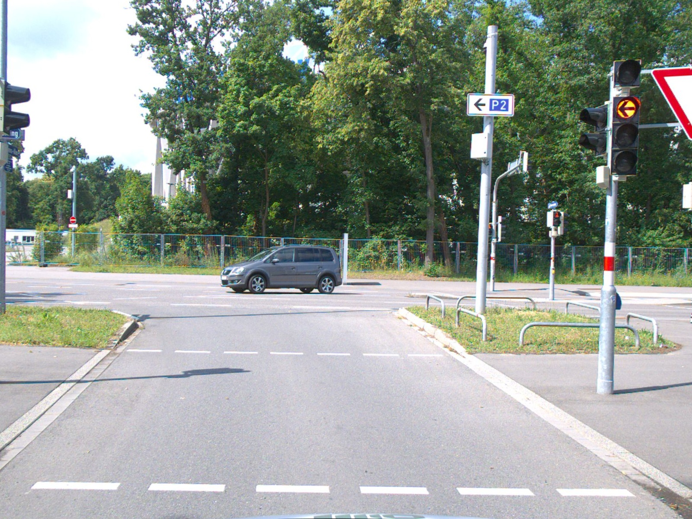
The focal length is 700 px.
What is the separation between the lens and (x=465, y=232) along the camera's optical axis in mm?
42723

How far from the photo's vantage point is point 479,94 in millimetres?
15319

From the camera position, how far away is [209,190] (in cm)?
4578

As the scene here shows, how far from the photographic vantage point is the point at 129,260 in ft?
136

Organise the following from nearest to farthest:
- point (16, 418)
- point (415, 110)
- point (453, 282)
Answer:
point (16, 418) → point (453, 282) → point (415, 110)

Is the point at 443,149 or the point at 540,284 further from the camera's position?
the point at 443,149

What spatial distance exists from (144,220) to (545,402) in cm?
3738

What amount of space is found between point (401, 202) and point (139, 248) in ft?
54.9

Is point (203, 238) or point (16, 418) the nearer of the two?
point (16, 418)

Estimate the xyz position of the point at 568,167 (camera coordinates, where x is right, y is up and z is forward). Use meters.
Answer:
(14.29, 5.62, 45.01)

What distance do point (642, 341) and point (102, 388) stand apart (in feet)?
27.2

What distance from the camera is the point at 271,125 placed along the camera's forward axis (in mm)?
40821

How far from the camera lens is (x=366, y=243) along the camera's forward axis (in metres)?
43.3

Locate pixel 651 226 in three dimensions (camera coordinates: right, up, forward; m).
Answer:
(19.45, 2.01, 44.93)

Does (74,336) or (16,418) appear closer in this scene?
(16,418)

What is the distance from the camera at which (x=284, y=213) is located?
48.8 metres

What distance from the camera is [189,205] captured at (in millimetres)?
42712

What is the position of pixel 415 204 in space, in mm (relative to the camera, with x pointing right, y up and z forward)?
(4253, 3210, 42842)

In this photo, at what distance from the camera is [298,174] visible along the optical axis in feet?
145

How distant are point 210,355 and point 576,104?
40.5 meters

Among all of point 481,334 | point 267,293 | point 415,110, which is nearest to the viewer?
point 481,334

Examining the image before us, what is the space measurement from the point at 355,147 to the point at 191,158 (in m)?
9.99

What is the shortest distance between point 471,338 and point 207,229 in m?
32.4
